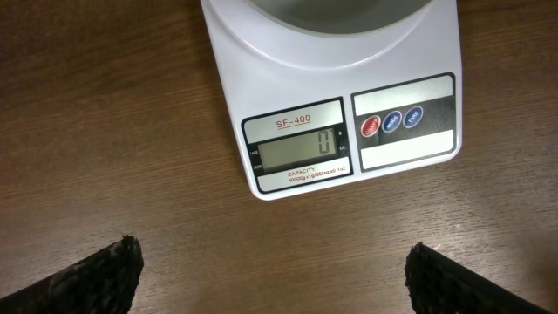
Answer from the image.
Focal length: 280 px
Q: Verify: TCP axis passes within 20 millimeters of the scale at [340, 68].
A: nope
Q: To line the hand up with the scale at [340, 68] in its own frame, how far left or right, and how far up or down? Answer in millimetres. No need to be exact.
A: 38 millimeters to the right, 45 millimeters up
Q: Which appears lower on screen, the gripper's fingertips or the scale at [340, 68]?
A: the gripper's fingertips
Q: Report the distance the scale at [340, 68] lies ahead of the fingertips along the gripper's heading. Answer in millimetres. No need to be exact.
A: 112 millimeters
